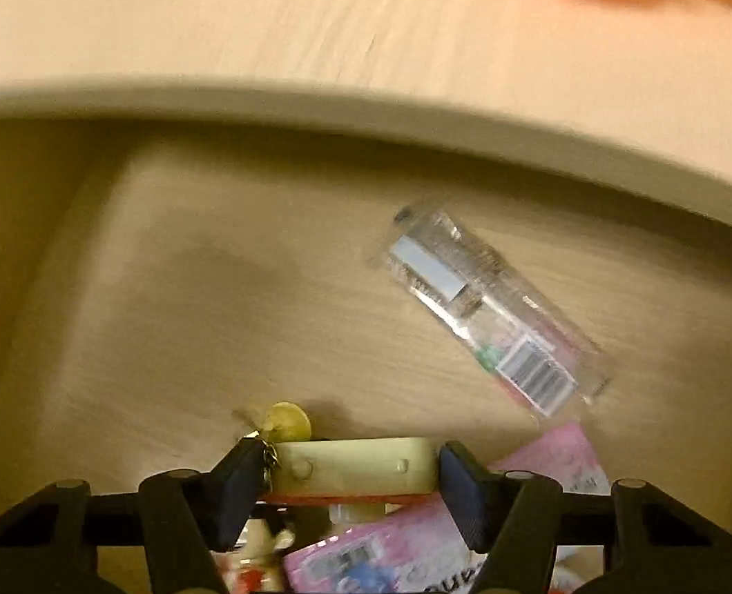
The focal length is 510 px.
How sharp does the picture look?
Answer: It is a bit soft and grainy, with some blur on the clear packet.
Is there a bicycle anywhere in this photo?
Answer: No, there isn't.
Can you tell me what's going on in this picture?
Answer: Dark gripper fingers are holding a cream-coloured object above a wood-toned bin that contains pink packaging, a clear packet with a barcode and other small items.
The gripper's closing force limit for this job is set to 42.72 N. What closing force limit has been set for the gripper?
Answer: 42.72 N
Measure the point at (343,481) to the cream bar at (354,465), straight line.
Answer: 0.6 centimeters
